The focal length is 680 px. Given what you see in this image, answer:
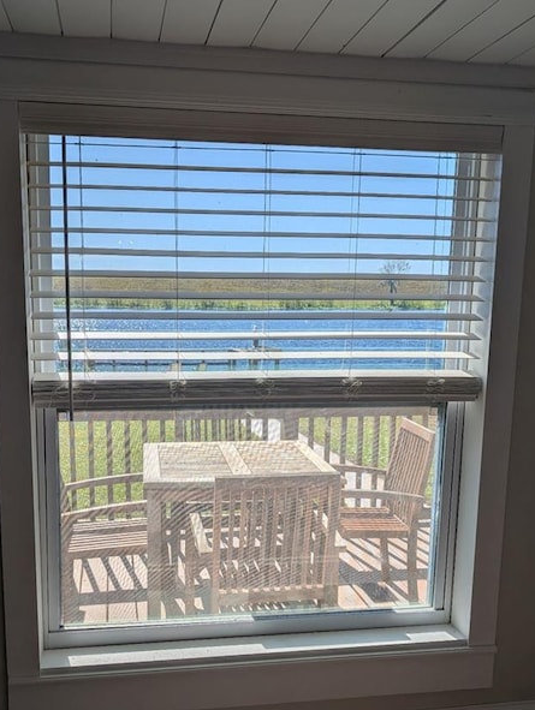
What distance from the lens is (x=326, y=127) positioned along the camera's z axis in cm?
190

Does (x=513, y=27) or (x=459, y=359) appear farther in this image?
(x=459, y=359)

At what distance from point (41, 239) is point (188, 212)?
401 millimetres

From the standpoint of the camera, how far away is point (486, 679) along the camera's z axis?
6.87 ft

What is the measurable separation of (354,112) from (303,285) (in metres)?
0.47

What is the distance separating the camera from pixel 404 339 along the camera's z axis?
2052 millimetres

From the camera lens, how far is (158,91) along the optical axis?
178 centimetres

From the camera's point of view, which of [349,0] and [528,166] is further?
[528,166]

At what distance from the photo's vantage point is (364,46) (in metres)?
1.81

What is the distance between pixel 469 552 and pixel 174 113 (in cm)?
152

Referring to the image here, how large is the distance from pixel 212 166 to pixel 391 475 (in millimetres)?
1048

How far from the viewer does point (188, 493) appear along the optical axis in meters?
1.97

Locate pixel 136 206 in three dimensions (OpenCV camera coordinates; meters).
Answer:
(-0.35, -0.39, 1.84)

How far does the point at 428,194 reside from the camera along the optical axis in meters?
2.04

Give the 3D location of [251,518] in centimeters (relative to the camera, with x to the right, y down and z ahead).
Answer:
(-5, 49, 201)

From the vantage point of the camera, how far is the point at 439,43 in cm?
180

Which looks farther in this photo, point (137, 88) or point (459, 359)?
point (459, 359)

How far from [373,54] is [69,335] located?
108cm

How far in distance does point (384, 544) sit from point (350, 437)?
0.37 m

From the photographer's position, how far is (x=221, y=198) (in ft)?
6.23

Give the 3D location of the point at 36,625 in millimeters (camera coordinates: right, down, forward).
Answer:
(-637, 746, 1796)
